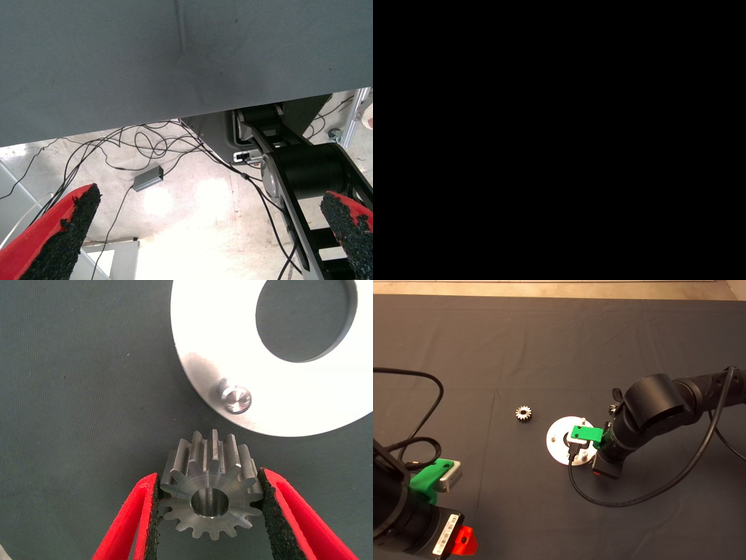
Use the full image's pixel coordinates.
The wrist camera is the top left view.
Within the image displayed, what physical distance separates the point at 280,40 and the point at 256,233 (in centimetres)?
176.6

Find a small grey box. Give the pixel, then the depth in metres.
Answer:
(147, 179), 1.313 metres

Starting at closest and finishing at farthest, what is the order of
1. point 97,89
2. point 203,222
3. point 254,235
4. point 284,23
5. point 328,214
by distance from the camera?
point 328,214 → point 284,23 → point 97,89 → point 203,222 → point 254,235

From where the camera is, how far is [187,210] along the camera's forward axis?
1.529 meters

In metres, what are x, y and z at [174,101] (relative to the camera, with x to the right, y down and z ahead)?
(-0.015, -0.040, 0.225)

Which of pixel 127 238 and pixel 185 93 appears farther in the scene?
pixel 127 238

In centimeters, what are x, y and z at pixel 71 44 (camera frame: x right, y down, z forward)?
(-9.9, -8.1, 18.7)

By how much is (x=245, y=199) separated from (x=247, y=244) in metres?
0.562

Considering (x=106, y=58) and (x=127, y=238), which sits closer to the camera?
(x=106, y=58)

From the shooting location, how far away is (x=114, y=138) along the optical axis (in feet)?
3.947

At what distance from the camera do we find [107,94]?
21.5 centimetres

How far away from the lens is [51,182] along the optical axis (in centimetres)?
139.8

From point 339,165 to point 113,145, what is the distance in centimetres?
105.0

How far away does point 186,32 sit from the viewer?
18.7 centimetres

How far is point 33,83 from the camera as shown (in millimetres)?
205

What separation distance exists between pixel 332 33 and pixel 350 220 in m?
0.180

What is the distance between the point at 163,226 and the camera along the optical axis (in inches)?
64.59

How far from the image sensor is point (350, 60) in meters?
0.209
